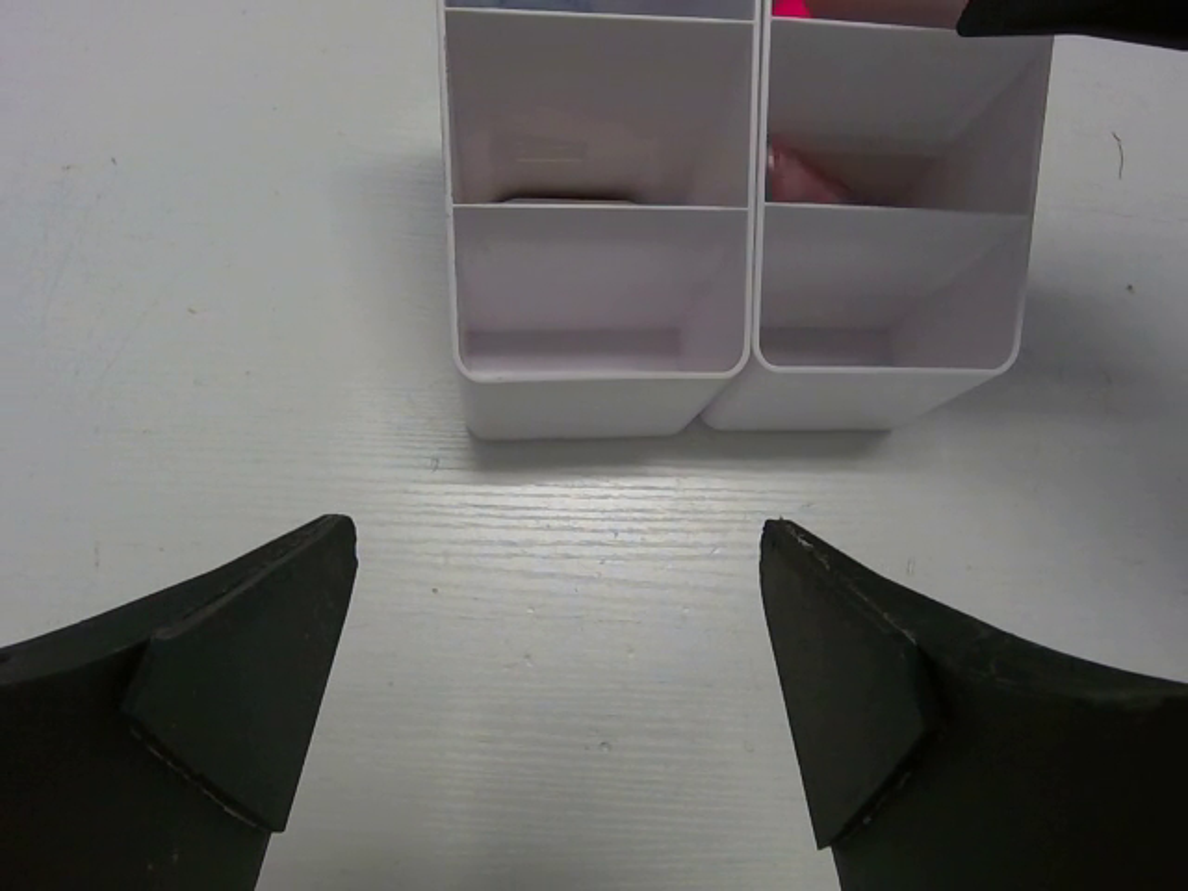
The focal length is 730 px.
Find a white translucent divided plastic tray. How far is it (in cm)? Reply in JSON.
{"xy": [661, 301], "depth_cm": 27.7}
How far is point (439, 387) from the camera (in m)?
0.296
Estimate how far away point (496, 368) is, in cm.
29.8
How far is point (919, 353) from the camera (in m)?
0.298
